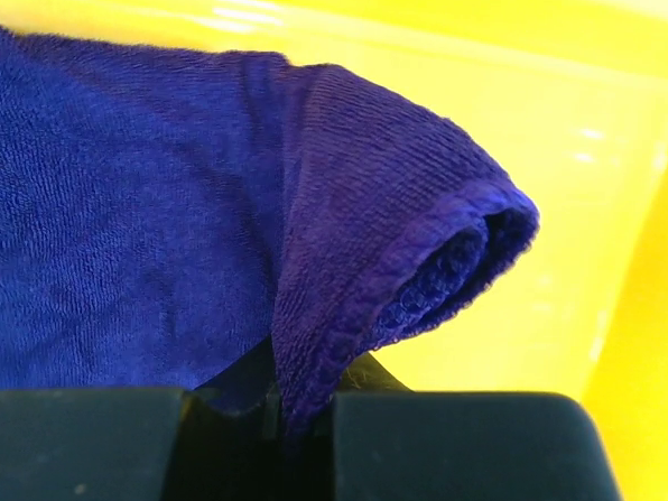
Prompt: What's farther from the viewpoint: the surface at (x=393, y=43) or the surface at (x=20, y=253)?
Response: The surface at (x=393, y=43).

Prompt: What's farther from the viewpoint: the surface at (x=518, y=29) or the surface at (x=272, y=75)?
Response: The surface at (x=518, y=29).

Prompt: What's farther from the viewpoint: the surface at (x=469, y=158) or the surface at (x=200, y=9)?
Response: The surface at (x=200, y=9).

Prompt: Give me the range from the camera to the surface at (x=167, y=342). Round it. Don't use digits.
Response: Sixteen centimetres.

